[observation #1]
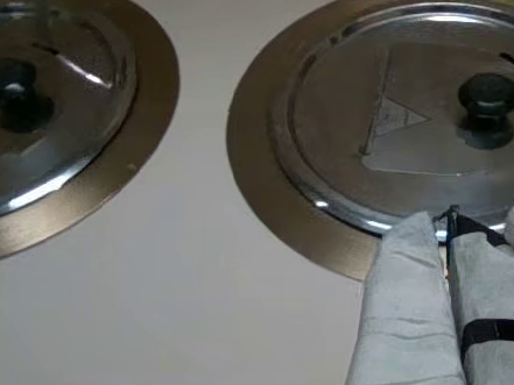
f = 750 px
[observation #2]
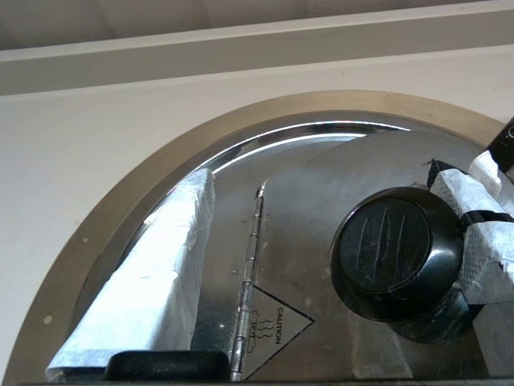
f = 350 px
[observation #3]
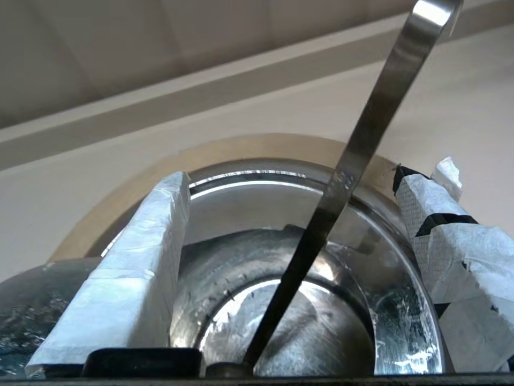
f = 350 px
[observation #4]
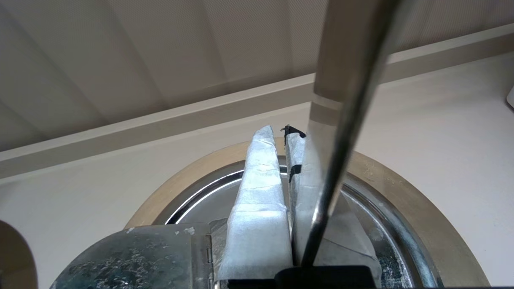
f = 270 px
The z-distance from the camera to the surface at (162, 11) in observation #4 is 24.2 centimetres.
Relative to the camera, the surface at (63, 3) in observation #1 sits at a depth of 65.0 centimetres.
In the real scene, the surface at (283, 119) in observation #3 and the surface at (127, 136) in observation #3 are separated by 13.0 centimetres, point to point.
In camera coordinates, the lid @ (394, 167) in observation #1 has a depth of 49.7 centimetres.
